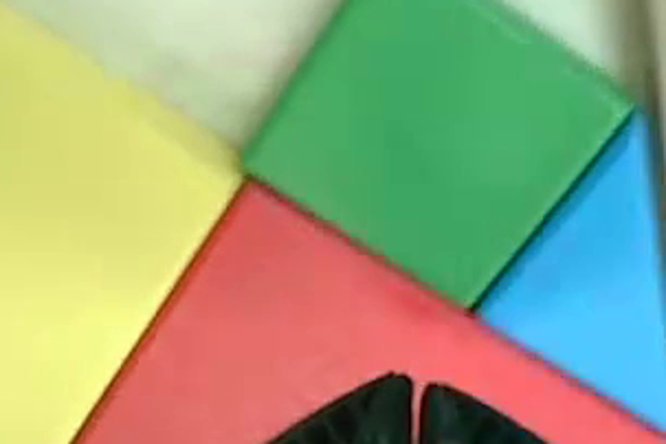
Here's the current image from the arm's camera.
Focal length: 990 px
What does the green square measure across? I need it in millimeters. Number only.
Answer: 35
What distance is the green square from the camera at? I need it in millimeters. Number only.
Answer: 118
